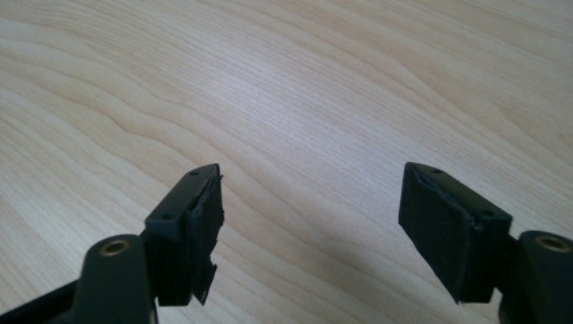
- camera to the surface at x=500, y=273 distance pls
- Looking through the camera, the surface at x=500, y=273 is about 2.7 in away.
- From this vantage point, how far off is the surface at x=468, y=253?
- From where the picture was taken, the surface at x=468, y=253 is about 2.7 in away.
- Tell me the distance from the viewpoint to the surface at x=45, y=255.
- By my estimate, the surface at x=45, y=255 is 5.8 in from the camera.
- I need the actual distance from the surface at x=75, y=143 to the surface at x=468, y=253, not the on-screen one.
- The 3D distance between the surface at x=75, y=143 and the surface at x=468, y=253 comes to 7.8 in.
